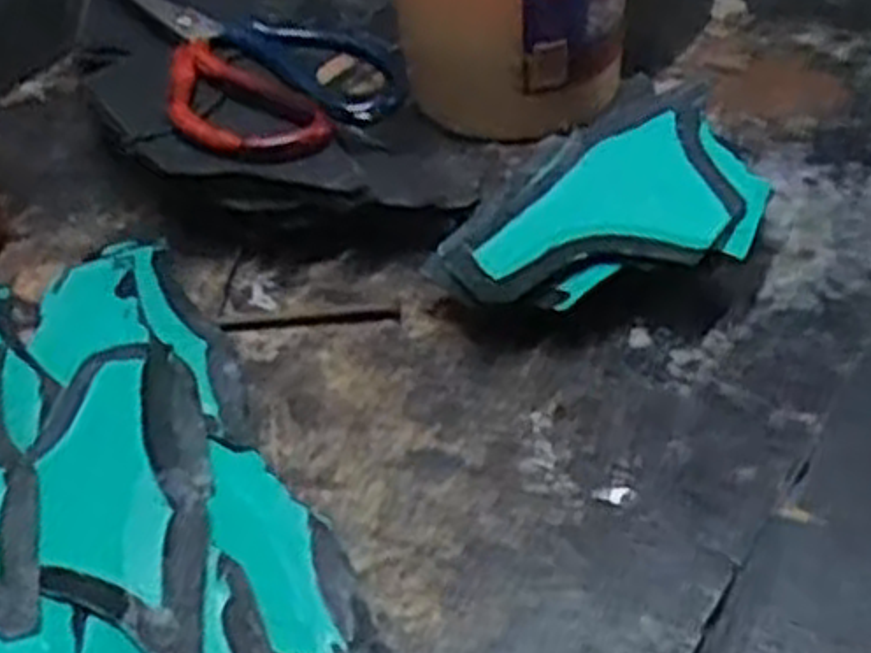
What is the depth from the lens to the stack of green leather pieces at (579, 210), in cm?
52.6
